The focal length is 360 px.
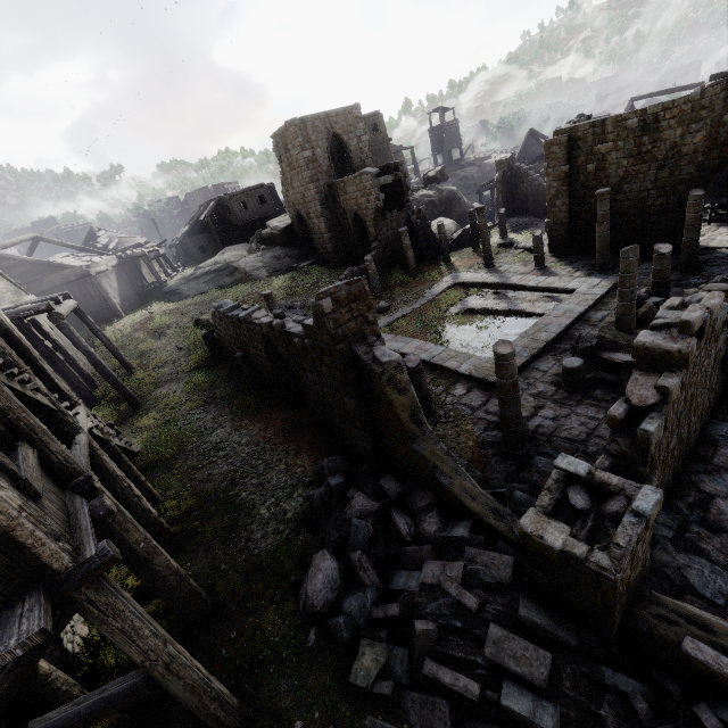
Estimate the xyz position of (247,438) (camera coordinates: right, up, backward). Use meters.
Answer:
(-4.35, -2.78, -13.57)

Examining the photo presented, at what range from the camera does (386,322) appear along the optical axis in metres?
20.6

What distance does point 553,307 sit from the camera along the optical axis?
57.7ft

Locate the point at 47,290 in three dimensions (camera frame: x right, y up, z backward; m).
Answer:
(-22.61, 5.24, -25.98)

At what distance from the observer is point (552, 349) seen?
14.0 meters

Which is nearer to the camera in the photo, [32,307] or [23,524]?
[23,524]

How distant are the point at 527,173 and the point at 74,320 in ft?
126

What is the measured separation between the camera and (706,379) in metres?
7.76

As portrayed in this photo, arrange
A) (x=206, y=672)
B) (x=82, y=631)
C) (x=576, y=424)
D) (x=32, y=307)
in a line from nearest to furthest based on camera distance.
(x=206, y=672) < (x=82, y=631) < (x=576, y=424) < (x=32, y=307)

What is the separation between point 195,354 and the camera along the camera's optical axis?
2098 cm

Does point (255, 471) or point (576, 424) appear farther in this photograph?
point (255, 471)

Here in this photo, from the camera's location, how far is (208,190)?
219 feet

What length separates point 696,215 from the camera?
49.9 ft

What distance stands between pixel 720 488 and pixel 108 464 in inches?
526

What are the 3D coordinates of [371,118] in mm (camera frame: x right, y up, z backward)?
(820, 27190, -40375)

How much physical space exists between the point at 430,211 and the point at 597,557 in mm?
38635

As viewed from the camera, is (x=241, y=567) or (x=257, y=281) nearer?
(x=241, y=567)

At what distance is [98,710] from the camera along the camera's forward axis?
4.74 meters

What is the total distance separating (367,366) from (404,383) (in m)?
0.89

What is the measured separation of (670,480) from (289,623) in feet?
27.4

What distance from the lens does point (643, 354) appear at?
6.27 m

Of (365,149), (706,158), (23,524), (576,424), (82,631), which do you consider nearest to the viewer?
(23,524)

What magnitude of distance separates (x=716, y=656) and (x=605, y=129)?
876 inches
